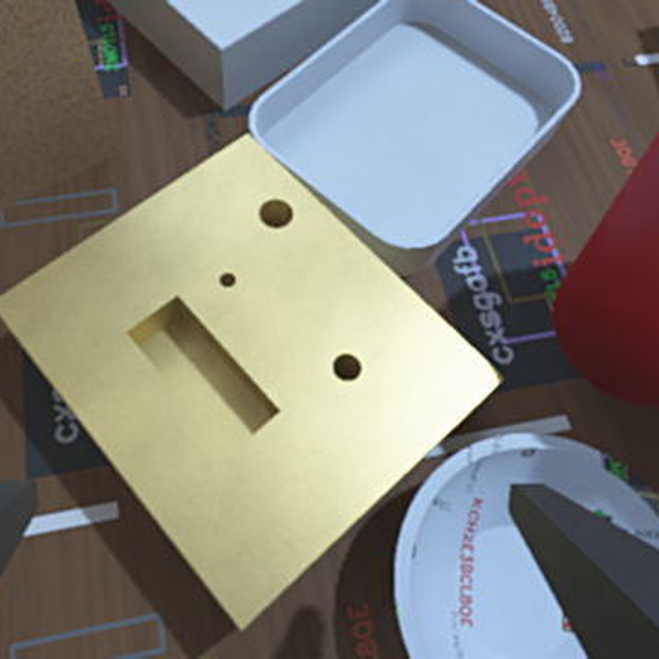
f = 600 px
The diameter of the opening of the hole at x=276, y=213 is 0.012 m.
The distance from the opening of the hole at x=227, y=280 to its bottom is 0.008 m.
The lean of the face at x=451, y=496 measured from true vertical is 34 deg.
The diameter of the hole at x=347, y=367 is 0.009 m.
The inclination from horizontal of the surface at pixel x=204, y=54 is 90 deg.
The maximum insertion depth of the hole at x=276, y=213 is 0.012 m.
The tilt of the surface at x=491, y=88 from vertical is 90 deg.
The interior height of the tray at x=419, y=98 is 0.020 m.
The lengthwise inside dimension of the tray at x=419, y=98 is 0.119 m.
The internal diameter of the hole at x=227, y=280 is 0.006 m.
